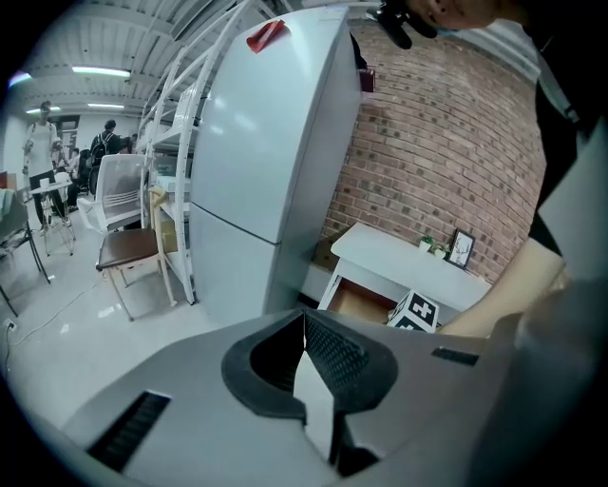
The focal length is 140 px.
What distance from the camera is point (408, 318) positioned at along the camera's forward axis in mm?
179

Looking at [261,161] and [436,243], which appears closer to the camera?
[261,161]

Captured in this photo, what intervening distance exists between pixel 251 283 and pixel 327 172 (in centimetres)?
52.9

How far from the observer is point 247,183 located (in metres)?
0.38

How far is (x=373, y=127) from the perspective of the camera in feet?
2.21

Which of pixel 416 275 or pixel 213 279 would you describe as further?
pixel 213 279

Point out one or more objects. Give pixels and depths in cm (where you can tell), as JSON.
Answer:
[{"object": "tall refrigerator", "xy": [275, 143], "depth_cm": 31.6}, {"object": "chair", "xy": [128, 248]}]

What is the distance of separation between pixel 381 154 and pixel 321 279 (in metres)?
0.91

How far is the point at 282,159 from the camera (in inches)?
12.65

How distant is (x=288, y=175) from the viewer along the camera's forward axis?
0.33 m

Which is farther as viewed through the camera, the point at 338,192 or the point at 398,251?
the point at 338,192

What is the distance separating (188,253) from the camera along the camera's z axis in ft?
2.18

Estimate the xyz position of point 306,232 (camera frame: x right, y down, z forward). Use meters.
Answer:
(0.009, -0.035, 0.625)

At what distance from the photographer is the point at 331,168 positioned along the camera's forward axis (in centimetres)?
59.0

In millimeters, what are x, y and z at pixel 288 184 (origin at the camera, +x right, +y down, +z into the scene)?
(-39, -138, 335)

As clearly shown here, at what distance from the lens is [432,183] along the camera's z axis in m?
0.61

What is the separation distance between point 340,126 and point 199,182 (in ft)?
2.05

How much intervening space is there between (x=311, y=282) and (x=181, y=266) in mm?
868
